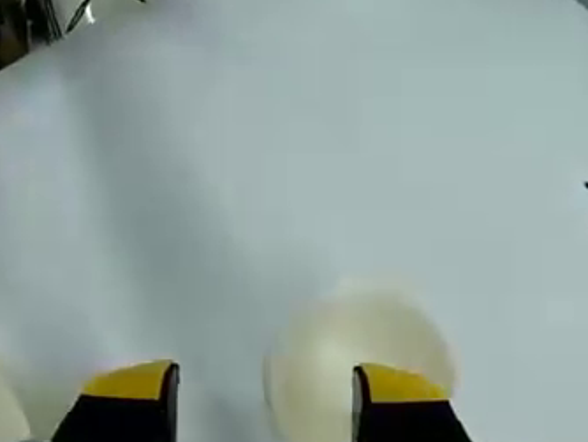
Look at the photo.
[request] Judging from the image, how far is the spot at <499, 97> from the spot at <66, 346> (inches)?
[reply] 16.8 inches
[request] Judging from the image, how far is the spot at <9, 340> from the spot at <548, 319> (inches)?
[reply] 14.7 inches
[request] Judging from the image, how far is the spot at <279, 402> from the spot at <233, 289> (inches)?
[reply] 2.9 inches
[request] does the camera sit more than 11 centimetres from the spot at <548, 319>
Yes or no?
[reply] yes
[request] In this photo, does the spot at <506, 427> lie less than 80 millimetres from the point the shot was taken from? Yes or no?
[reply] no
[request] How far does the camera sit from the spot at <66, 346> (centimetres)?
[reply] 18.9 centimetres
